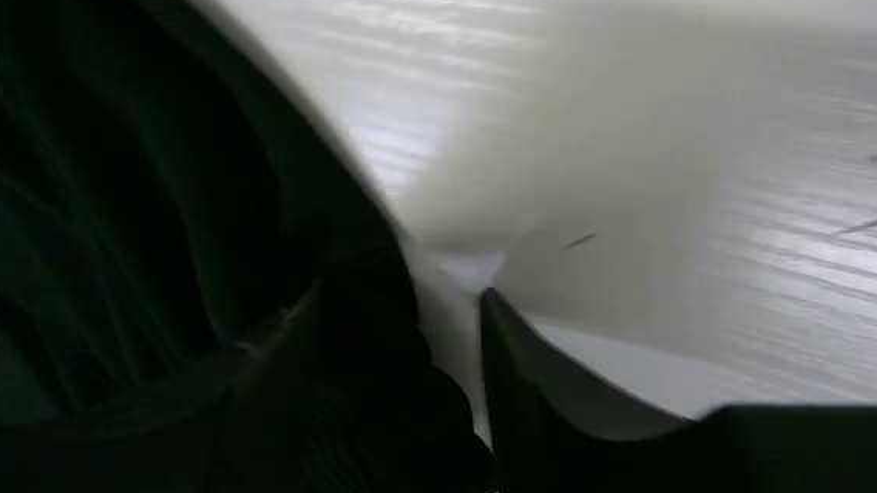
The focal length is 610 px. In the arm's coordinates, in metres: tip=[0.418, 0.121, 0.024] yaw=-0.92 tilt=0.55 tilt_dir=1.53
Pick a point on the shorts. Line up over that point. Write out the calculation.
Shorts: pixel (379, 442)
Going straight down, the gripper lands at: (415, 281)
Error right in the image: about -0.003 m
Error up in the image: about -0.044 m
Image right, in the arm's axes = (cos(yaw), sin(yaw)) = (cos(-0.92), sin(-0.92)) = (0.606, -0.796)
Image up, in the arm's axes = (-sin(yaw), cos(yaw)) = (0.796, 0.606)
Move = error right * image right + error up * image up = -0.003 * (0.606, -0.796) + (-0.044) * (0.796, 0.606) = (-0.037, -0.024) m
New position = tip + move = (0.418, 0.121) + (-0.037, -0.024) = (0.381, 0.097) m
Distance to move = sqrt((-0.037)^2 + (-0.024)^2) = 0.044 m
Lined up before moving (within 0.02 m)? 0.044 >= 0.02, so no
